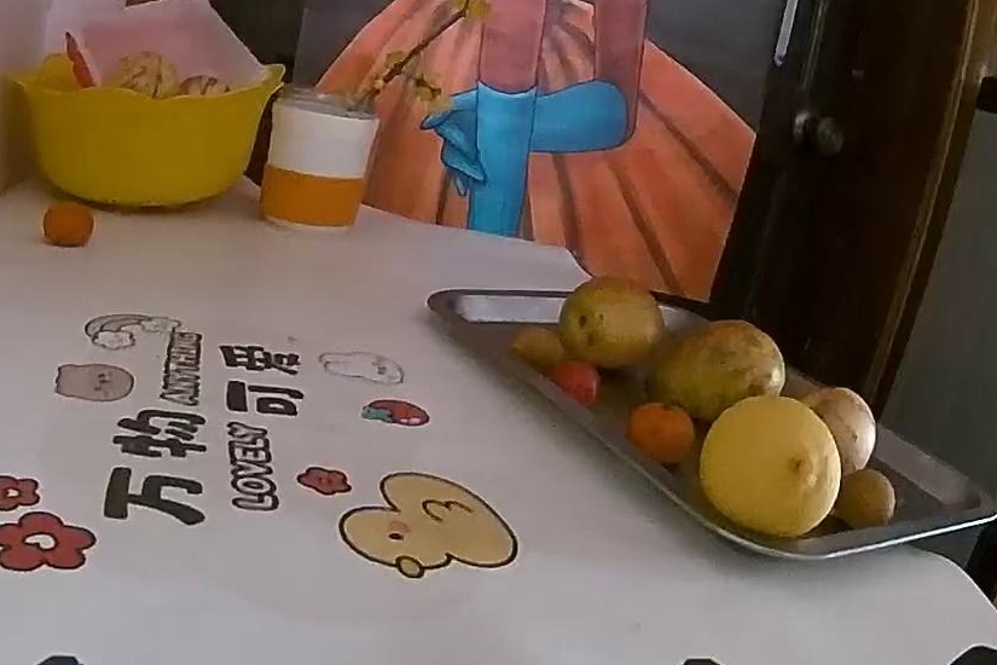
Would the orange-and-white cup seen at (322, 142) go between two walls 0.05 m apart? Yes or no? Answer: No.
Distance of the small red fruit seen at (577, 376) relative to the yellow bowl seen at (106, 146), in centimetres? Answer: Approximately 36.9 cm.
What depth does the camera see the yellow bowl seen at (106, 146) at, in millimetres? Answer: Approximately 577 mm.
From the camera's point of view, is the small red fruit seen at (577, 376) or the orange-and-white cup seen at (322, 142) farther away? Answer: The orange-and-white cup.
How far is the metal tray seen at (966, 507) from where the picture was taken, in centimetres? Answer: Approximately 36.9 cm.
